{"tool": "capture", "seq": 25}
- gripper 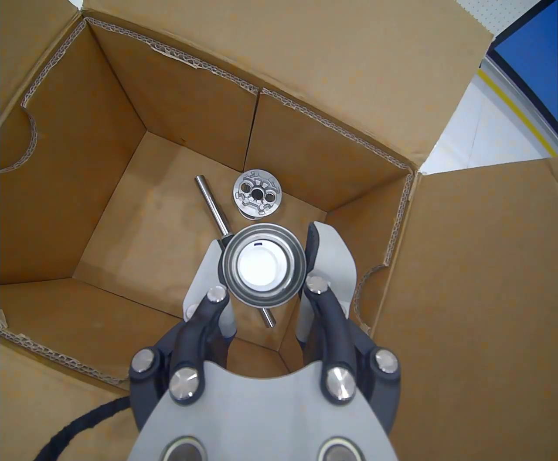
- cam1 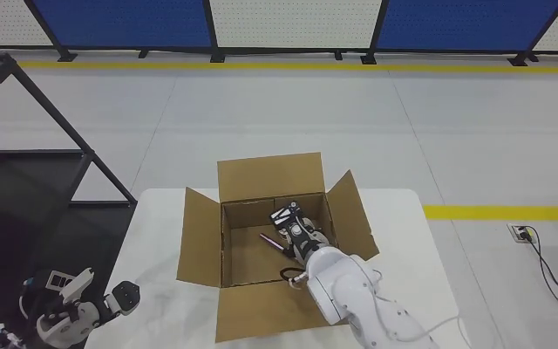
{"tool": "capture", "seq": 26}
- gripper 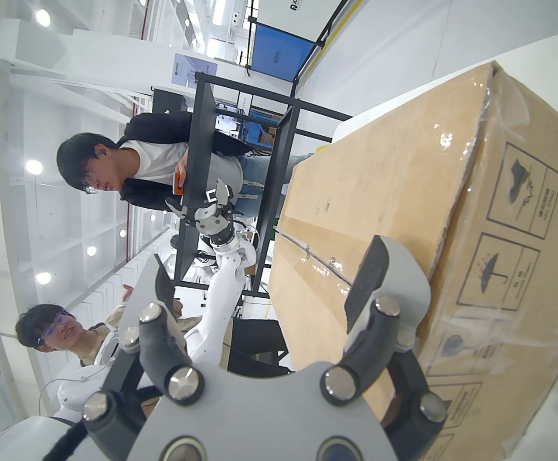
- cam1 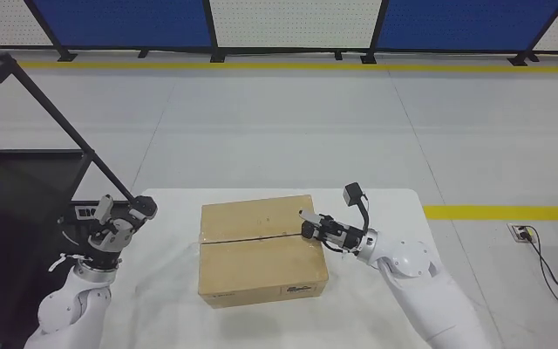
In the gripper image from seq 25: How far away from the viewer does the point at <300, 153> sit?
212 mm.

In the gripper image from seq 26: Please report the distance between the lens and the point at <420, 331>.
87 mm.

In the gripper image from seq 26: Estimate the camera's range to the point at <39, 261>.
3092 mm.

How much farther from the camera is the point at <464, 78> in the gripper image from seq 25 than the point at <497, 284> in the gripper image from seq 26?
74 mm.

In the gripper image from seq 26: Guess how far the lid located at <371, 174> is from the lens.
136 mm.

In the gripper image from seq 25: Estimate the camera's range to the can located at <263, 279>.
94 mm.

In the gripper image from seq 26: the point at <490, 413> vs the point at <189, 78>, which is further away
The point at <189, 78>.

